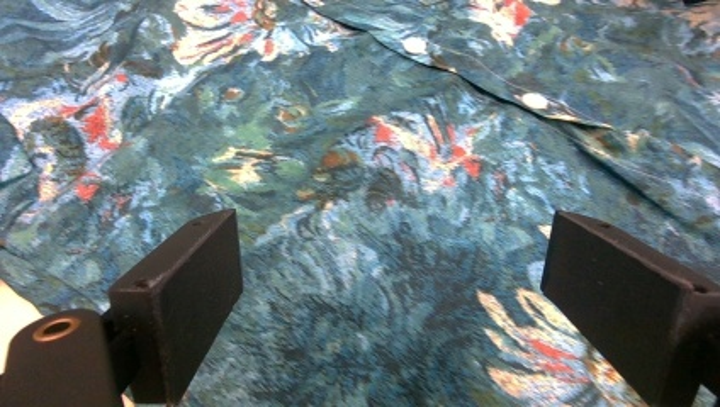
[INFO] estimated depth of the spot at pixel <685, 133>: 19.6 cm.
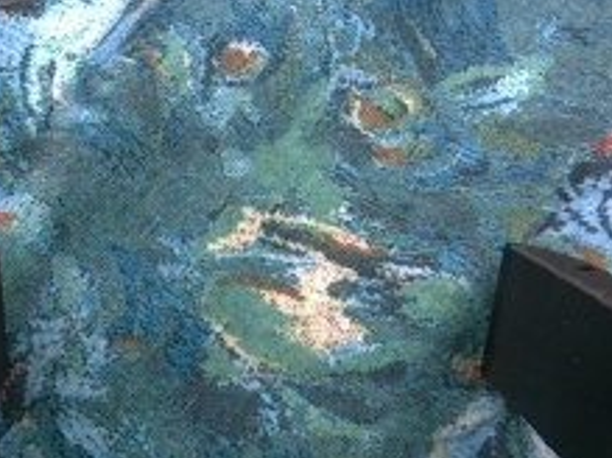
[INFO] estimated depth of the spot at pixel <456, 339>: 11.7 cm.
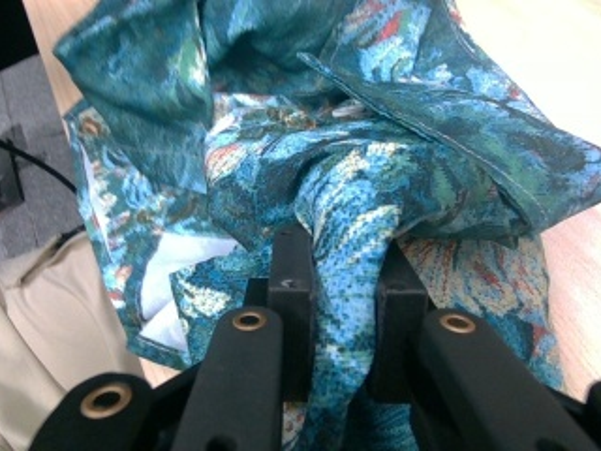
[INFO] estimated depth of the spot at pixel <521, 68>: 20.1 cm.
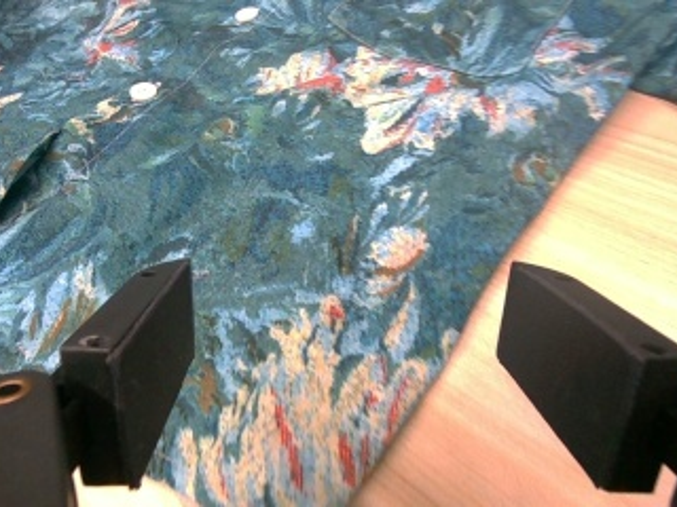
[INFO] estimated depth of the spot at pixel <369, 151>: 18.4 cm.
